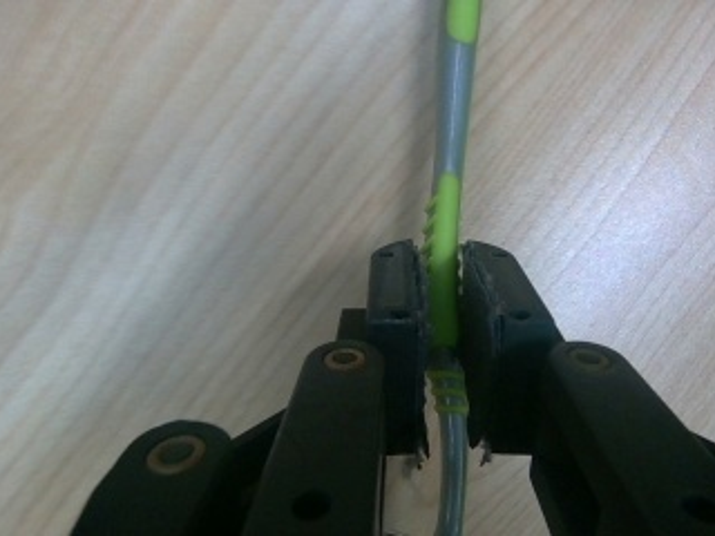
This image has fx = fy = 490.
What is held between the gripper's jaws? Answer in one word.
Toothbrush
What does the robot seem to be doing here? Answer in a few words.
Gripping a toothbrush
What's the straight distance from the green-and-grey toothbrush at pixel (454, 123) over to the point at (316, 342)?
6.5 centimetres.
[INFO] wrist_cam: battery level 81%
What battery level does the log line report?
The log reports a battery level of 81%.
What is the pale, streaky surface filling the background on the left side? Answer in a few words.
A wood-grain surface
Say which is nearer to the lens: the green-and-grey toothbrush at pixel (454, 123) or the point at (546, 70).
The green-and-grey toothbrush at pixel (454, 123).
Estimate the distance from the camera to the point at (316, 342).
12.7 centimetres.
